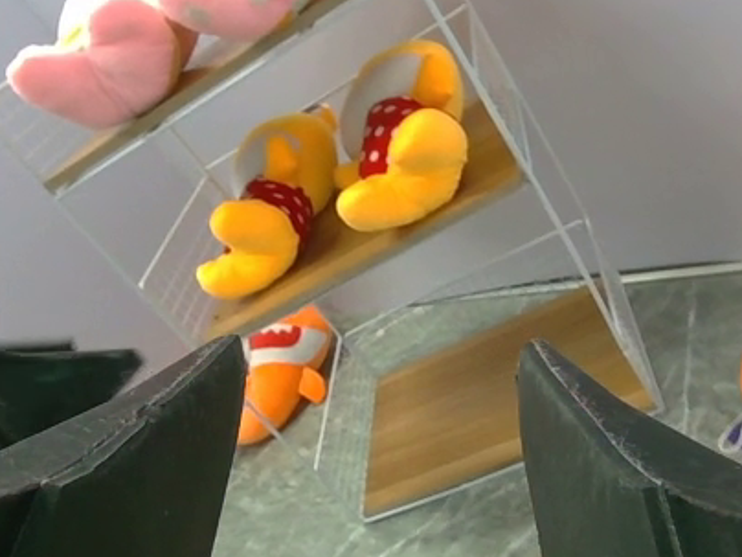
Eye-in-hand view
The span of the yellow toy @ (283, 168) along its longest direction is 175 millimeters.
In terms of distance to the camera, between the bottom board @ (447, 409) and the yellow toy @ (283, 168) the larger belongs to the bottom board.
